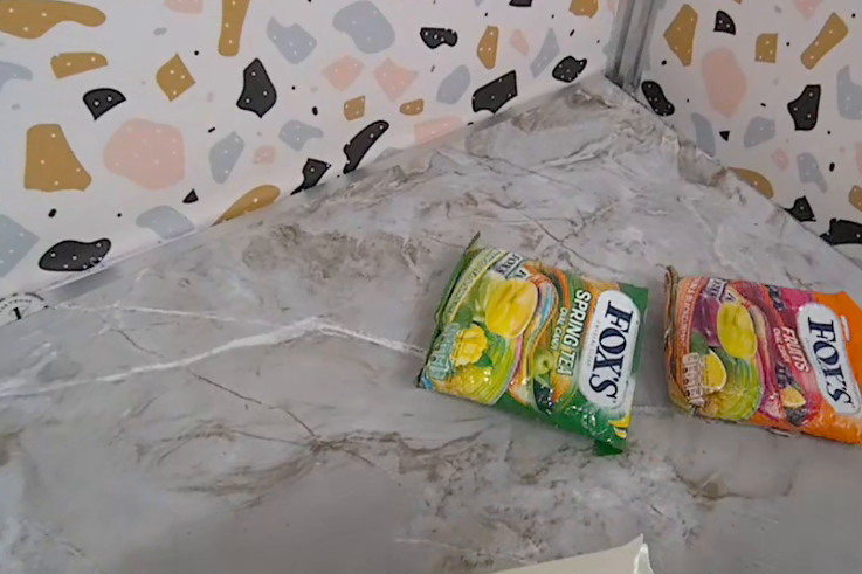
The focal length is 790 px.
**Where along the depth axis is the green snack near <535, 345>, counting from the camera?**
Around 53.1 cm

**I'm curious how wide the green snack near <535, 345> is.**
Around 13.9 cm

**the depth at the pink-orange snack near <777, 357>?**
Around 54.9 cm

